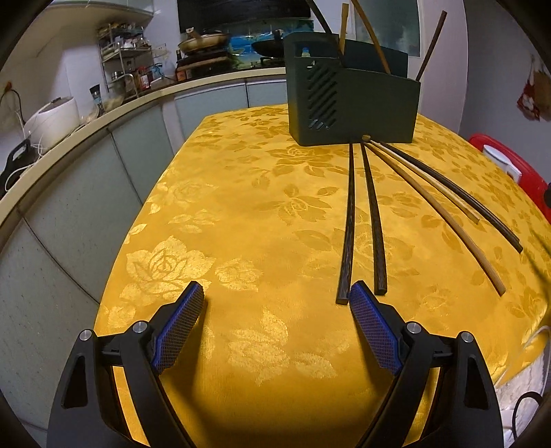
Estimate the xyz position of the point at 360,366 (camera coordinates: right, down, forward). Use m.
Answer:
(0.044, 0.071, 0.086)

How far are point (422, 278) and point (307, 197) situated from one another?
12.0 centimetres

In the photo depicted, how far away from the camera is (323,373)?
0.087 meters

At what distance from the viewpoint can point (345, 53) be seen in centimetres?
21.6

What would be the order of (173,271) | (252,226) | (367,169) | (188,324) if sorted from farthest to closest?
(367,169) > (252,226) > (173,271) > (188,324)

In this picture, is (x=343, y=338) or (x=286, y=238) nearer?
(x=343, y=338)

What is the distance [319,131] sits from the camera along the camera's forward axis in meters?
0.267

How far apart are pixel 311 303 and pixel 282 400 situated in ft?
0.192

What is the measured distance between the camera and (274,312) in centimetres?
11.6

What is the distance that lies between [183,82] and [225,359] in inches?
45.25

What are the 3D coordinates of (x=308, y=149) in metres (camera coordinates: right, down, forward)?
(0.045, -0.108, 0.272)

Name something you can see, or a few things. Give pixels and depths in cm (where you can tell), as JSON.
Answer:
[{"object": "white rice cooker", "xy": [52, 119]}, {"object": "curved kitchen counter", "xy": [113, 114], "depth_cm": 48.2}, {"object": "black chopstick", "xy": [469, 199]}, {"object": "dark green utensil holder", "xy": [351, 107], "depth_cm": 24.3}]

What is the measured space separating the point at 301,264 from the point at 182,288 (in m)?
0.082

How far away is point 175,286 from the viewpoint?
13.1cm

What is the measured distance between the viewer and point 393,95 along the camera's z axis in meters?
0.230

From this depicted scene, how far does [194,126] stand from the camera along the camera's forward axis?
0.945 meters

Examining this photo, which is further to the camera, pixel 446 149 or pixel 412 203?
pixel 446 149

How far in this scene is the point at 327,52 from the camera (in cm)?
19.1
